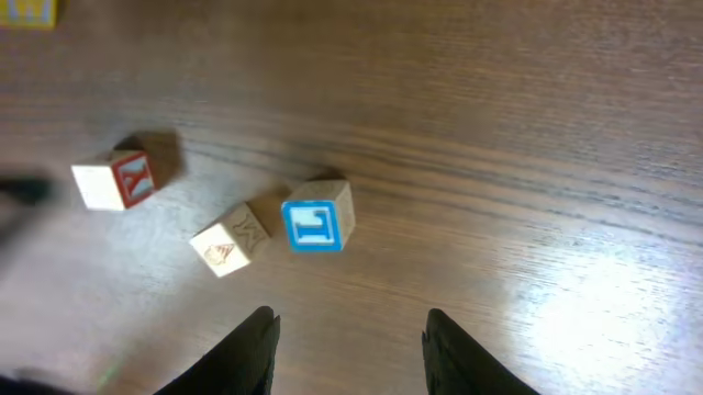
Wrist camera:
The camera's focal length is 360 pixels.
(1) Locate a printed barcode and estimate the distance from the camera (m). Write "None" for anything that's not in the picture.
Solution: None
